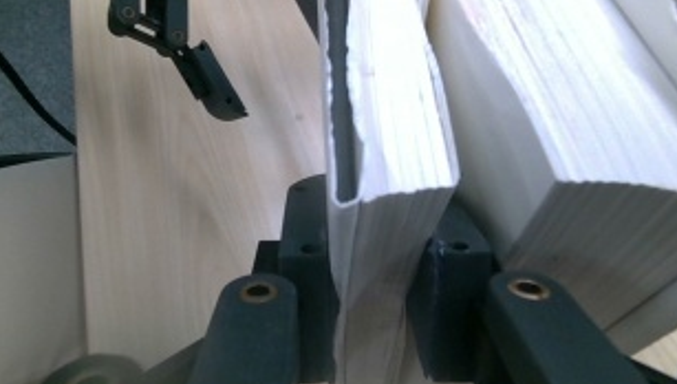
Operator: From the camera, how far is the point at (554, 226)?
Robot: 3.1 in.
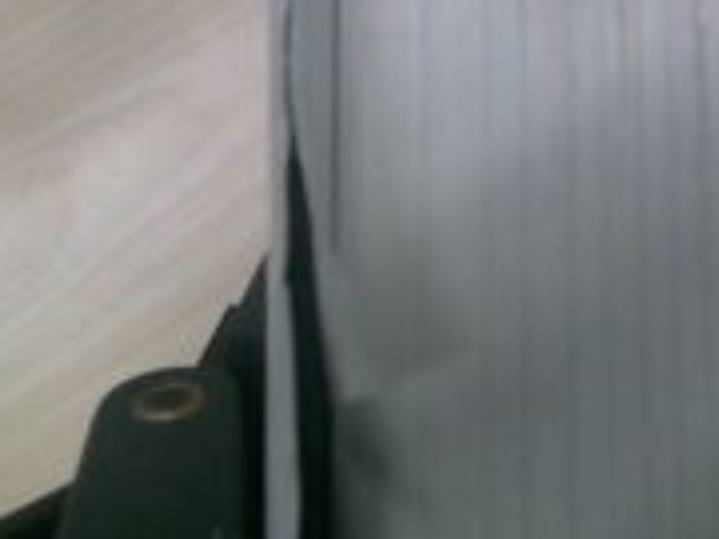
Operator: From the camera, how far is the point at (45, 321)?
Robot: 11.7 in.
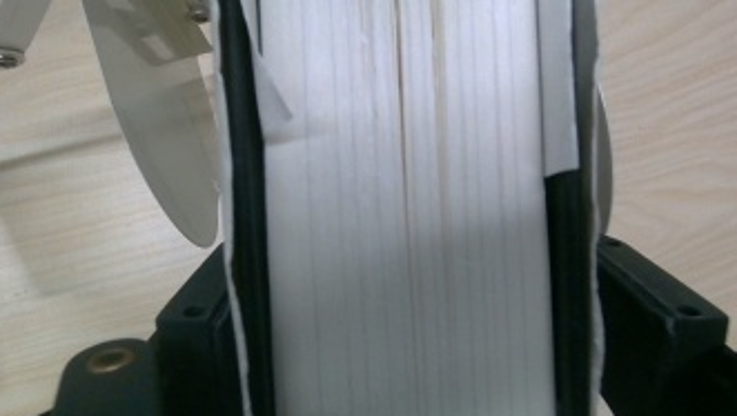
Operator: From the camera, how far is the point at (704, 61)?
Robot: 11.9 in.
